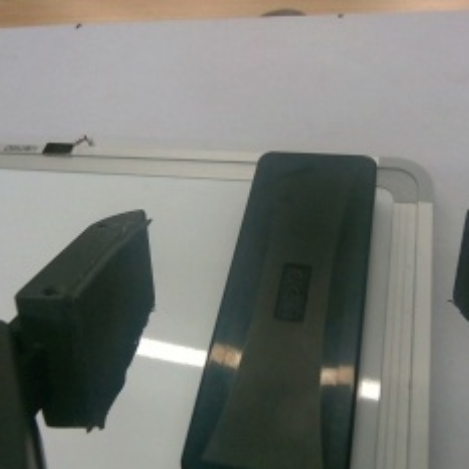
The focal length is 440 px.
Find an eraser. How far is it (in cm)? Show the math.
Location: (290, 310)
Opposite edges: (217, 312), (362, 326)
Size in the image = sqrt((362 - 217)^2 + (326 - 312)^2) = 146 px
Actual size ≈ 5.0 cm
Depth = focal length * actual size / size in the image = 440 * 5.0 / 146 = 15.1 cm
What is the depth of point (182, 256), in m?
0.203
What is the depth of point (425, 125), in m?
0.233
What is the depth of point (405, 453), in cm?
14.9
